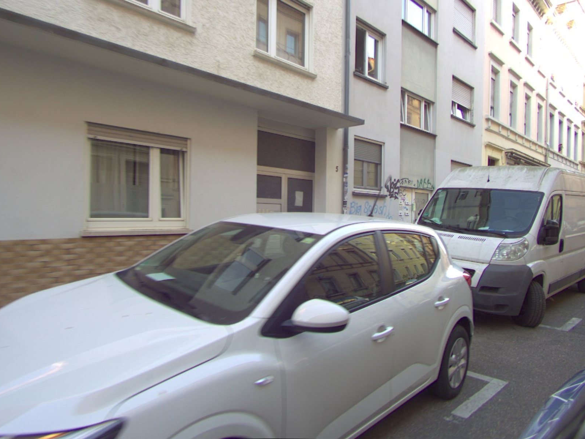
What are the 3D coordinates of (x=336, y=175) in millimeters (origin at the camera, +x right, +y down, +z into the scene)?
(953, -924, 8010)

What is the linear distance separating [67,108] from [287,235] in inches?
146

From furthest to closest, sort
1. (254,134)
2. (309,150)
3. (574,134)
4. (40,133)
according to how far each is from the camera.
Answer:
1. (574,134)
2. (309,150)
3. (254,134)
4. (40,133)

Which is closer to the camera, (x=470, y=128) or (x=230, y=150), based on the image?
(x=230, y=150)

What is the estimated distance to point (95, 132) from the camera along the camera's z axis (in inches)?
184

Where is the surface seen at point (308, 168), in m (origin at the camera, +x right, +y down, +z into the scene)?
(0.32, -1.06, 7.92)

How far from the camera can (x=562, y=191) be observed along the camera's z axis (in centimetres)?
610

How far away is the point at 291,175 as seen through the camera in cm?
748

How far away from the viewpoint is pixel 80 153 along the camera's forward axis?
4.50m

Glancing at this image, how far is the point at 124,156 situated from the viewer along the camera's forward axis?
5.21 m

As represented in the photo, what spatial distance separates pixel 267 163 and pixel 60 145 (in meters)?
3.63

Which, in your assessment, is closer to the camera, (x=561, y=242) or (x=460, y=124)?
(x=561, y=242)

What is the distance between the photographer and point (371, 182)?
912 cm

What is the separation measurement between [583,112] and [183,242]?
31.9m

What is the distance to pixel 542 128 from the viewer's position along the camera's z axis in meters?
19.5

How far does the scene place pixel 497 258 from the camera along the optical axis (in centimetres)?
537

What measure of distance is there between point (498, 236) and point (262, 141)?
4281mm

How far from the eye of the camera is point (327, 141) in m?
7.77

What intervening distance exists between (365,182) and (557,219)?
13.2 feet

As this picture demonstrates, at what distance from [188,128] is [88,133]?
1.43 m

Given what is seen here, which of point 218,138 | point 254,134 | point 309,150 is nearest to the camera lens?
point 218,138

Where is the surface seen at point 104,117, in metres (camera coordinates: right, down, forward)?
(-2.51, -1.31, 4.70)

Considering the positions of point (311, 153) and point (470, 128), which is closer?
point (311, 153)
